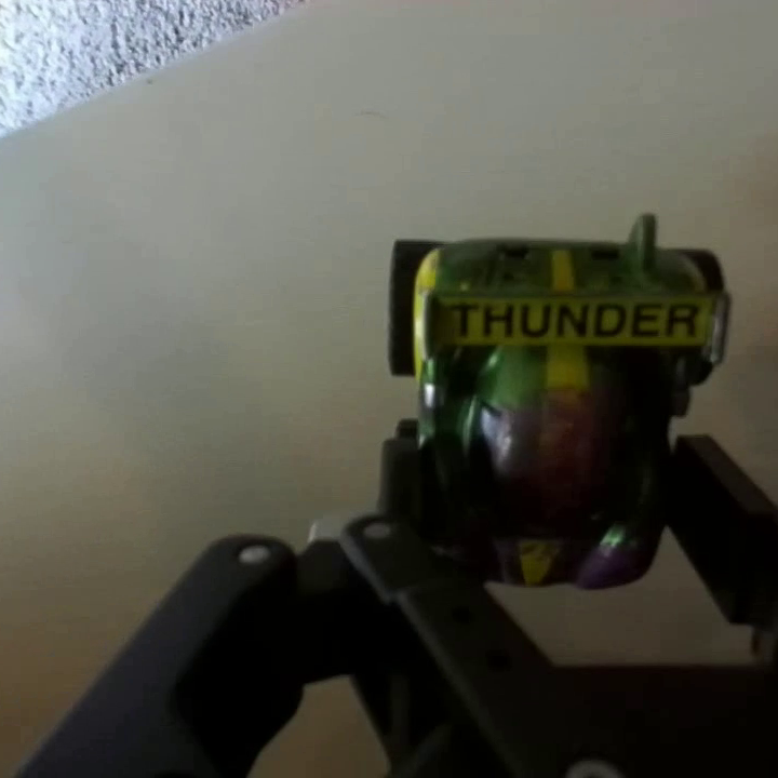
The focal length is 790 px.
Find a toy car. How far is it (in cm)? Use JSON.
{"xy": [563, 410], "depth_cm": 13.3}
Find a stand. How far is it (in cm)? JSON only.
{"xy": [174, 271], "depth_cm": 25.4}
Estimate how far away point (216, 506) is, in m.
0.275
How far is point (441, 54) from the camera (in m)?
0.226
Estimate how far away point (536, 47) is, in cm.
22.2
